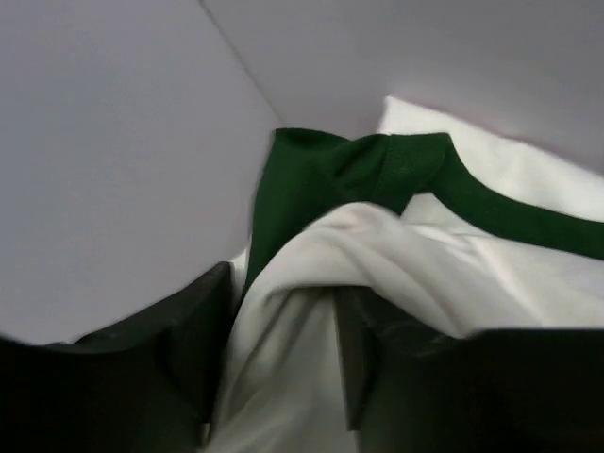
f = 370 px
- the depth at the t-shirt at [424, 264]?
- 5.0 inches
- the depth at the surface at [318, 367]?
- 4.6 inches
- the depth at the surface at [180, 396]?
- 3.4 inches
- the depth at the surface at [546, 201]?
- 7.0 inches
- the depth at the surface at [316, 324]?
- 4.8 inches
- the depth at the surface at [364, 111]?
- 10.3 inches
